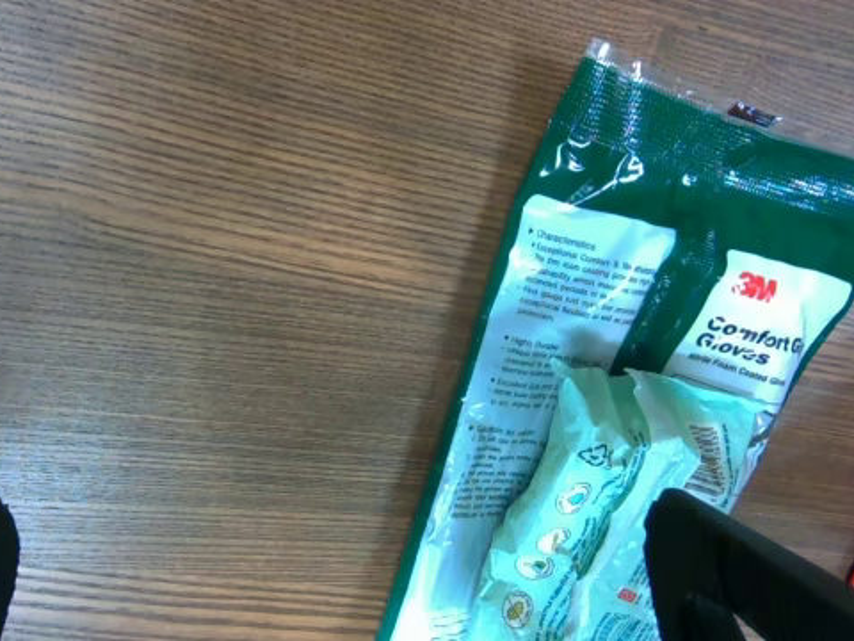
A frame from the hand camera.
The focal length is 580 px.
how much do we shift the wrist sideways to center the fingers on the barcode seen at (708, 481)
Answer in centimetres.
right: 11.8
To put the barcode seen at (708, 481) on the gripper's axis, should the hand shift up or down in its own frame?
down
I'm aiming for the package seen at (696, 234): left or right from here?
right
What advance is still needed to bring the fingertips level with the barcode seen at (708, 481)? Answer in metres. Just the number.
0.072
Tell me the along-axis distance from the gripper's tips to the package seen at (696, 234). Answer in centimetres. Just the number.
10.8
